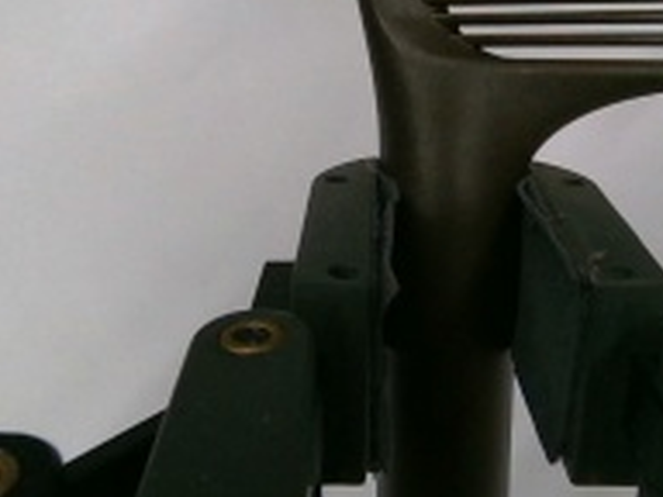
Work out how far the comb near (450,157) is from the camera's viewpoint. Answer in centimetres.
9.8 centimetres

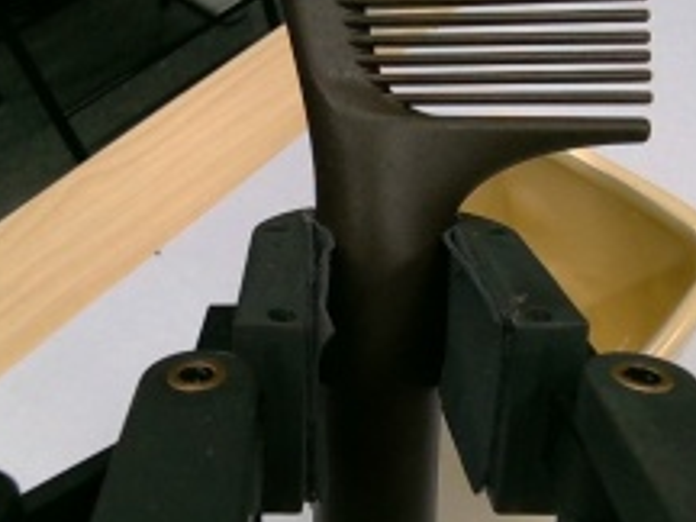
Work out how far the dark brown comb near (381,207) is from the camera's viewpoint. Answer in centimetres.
9.9 centimetres

